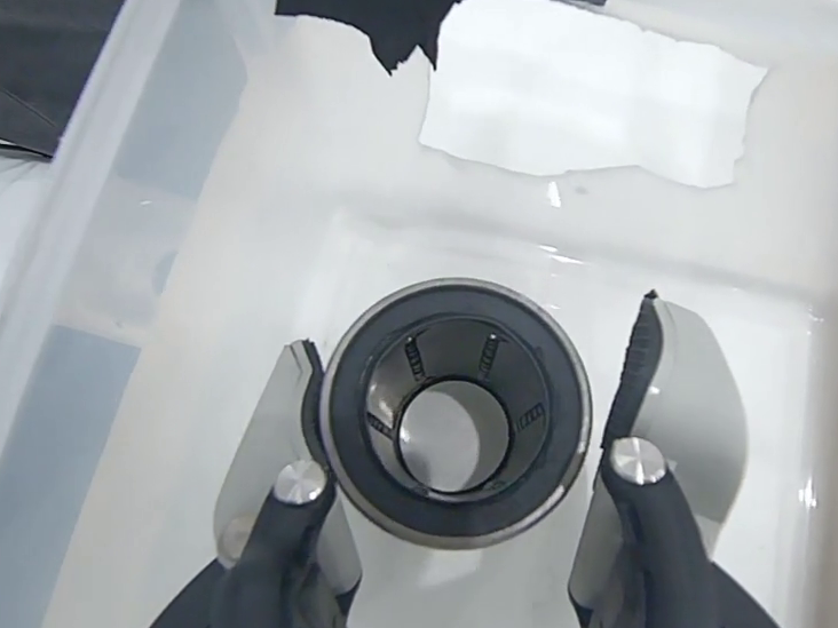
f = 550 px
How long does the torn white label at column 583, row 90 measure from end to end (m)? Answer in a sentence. Measured along its longest side, the torn white label at column 583, row 90 is about 0.071 meters.
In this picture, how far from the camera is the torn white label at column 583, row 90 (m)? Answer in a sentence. The image puts the torn white label at column 583, row 90 at a depth of 0.121 meters.
